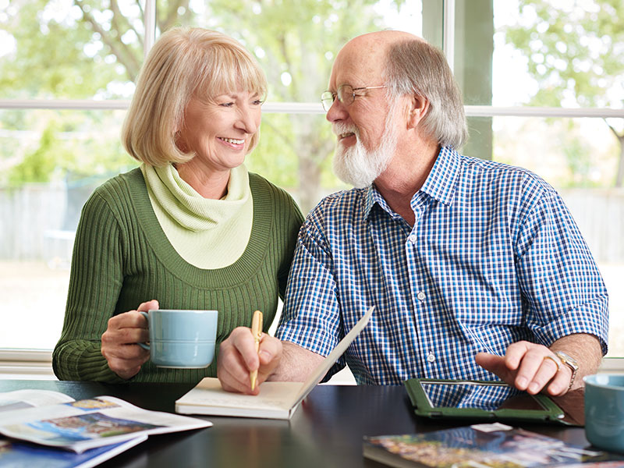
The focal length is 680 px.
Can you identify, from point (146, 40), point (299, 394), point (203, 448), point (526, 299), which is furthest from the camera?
point (146, 40)

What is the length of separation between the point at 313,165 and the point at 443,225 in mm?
1131

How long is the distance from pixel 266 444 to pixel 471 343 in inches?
32.1

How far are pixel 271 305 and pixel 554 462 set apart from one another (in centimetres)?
109

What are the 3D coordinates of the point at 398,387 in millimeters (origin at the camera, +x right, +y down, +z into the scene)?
(167, 294, 1305)

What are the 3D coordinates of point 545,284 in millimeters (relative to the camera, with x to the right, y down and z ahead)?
(540, 116, 1570)

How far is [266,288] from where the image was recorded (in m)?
1.81

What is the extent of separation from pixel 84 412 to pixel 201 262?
2.49 ft

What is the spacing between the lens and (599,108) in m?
2.59

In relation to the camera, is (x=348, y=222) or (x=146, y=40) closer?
(x=348, y=222)

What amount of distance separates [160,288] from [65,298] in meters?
1.16

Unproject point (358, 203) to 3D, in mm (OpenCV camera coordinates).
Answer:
(125, -81, 1834)

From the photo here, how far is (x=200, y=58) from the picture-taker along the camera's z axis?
69.6 inches

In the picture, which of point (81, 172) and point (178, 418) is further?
point (81, 172)

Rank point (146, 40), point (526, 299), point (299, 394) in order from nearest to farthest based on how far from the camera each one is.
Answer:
point (299, 394), point (526, 299), point (146, 40)

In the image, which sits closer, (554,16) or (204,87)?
(204,87)

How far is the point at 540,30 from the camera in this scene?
2670 mm

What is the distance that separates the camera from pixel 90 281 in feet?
5.51

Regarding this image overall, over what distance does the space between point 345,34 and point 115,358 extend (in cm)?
183

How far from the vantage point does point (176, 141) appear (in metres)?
1.86

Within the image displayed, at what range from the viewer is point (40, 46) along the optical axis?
9.02 feet

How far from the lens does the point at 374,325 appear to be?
5.57 feet

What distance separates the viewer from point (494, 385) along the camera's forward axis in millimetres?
1275
